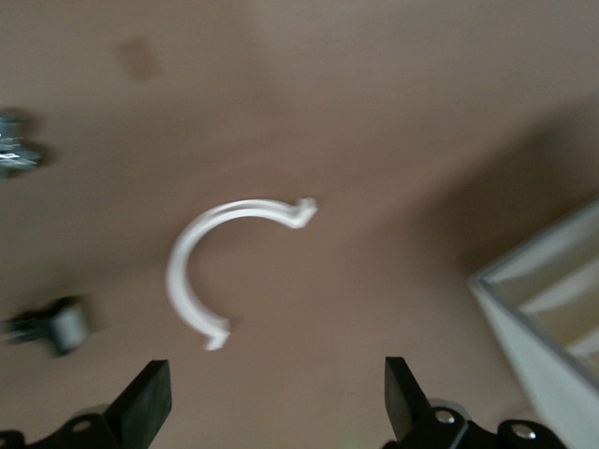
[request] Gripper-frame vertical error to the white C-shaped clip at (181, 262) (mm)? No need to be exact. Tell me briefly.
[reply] Jog 11 millimetres up.
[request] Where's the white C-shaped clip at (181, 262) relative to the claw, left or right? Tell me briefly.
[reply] Left, that's it.
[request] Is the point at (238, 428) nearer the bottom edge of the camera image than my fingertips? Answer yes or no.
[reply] Yes.
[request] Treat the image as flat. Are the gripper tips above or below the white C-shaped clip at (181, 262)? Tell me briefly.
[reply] In the image, the gripper tips are below the white C-shaped clip at (181, 262).
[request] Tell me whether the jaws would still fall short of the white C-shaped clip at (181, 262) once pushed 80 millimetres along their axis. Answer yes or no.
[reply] yes
